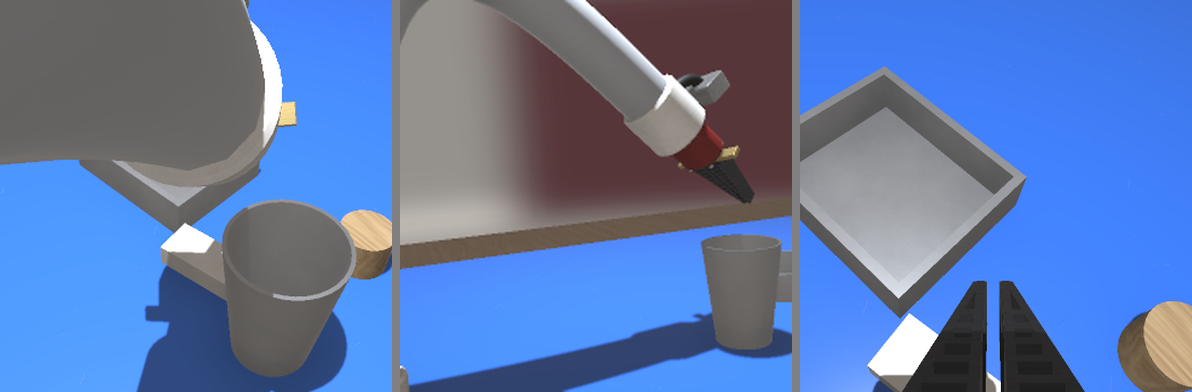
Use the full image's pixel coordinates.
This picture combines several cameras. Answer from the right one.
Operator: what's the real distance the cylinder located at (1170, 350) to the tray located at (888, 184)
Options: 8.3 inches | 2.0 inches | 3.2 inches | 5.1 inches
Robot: 8.3 inches
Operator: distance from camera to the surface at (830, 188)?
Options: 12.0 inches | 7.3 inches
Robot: 12.0 inches
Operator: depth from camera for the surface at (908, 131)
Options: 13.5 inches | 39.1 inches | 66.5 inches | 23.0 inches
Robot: 13.5 inches
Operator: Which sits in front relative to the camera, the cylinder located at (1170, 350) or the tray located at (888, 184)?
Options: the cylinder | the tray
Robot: the cylinder
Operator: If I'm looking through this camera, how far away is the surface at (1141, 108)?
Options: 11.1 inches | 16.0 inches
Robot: 16.0 inches
